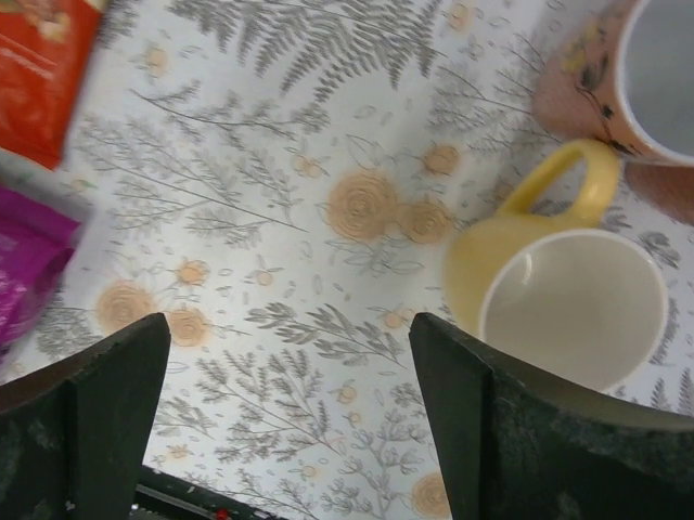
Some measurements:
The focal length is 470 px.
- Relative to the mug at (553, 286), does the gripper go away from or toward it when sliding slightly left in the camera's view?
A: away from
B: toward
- A
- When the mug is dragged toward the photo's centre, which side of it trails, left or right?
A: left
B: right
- B
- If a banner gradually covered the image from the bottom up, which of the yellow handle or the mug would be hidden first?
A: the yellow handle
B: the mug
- B
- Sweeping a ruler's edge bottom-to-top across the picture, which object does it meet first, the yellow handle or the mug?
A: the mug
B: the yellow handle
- A
